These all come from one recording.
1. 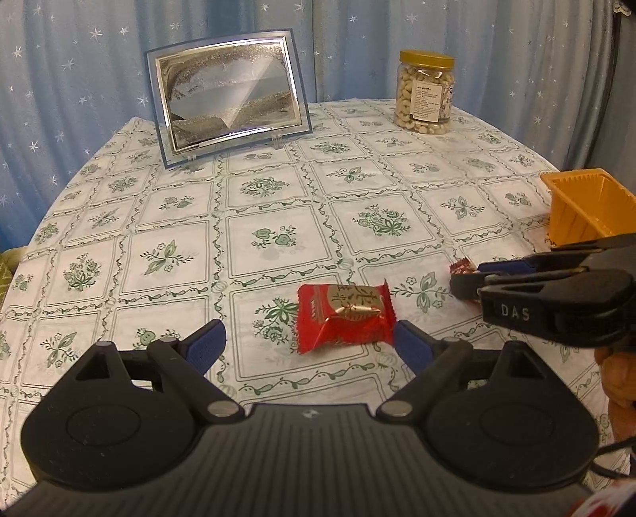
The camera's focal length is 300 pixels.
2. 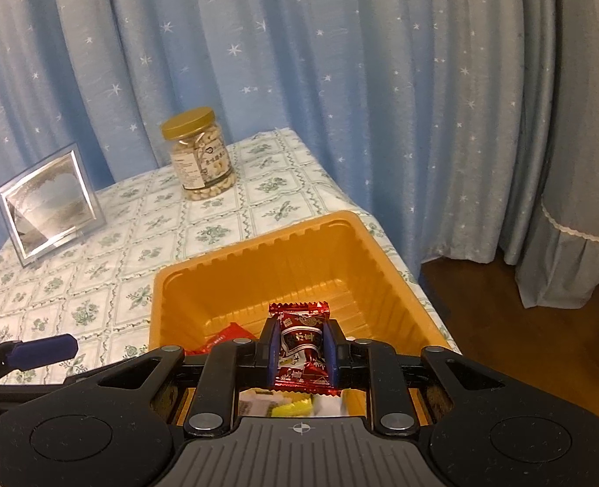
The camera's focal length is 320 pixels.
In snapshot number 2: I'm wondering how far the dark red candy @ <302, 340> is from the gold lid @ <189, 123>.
Approximately 452 mm
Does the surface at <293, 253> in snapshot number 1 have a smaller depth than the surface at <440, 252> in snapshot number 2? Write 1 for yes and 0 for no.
1
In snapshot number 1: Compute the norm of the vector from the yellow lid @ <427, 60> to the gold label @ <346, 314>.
Approximately 429 mm
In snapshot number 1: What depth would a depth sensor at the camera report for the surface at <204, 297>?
Approximately 215 mm
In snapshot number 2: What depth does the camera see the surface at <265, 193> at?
Approximately 516 mm
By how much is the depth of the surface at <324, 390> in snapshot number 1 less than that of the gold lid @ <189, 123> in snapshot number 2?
315 mm
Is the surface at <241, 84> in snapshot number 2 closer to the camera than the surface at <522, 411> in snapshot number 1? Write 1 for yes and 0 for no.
0
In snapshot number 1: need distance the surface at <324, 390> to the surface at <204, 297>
Approximately 114 mm
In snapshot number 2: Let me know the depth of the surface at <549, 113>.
Approximately 790 mm
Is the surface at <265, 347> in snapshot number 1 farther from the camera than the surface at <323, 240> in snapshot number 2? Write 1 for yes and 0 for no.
0
